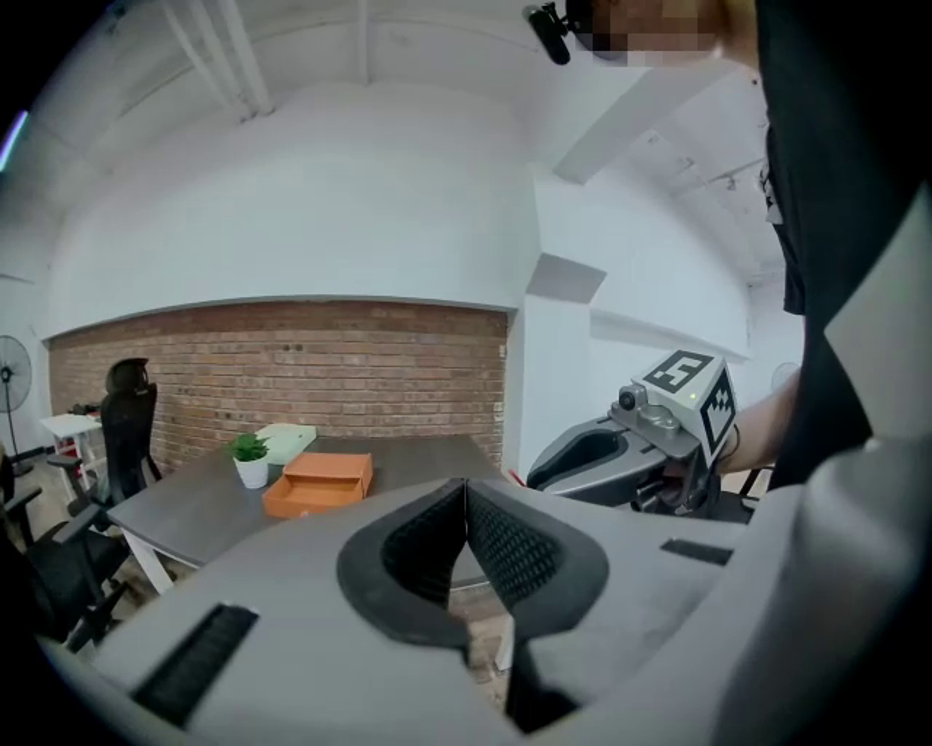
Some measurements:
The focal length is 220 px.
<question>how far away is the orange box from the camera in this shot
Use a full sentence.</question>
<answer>By my estimate, the orange box is 21.3 in from the camera.</answer>
